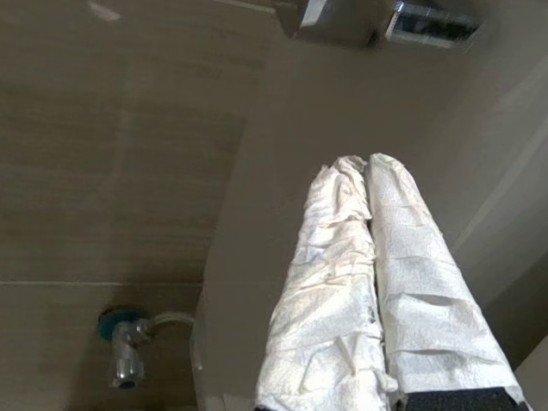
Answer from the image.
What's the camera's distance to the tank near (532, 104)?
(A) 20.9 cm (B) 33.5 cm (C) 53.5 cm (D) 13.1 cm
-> D
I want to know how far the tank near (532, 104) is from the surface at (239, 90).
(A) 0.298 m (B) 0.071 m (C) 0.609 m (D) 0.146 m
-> A
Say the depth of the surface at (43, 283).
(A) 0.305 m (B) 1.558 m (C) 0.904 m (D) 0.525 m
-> D
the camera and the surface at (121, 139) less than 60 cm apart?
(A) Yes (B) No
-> A
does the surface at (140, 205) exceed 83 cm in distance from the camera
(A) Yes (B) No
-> B
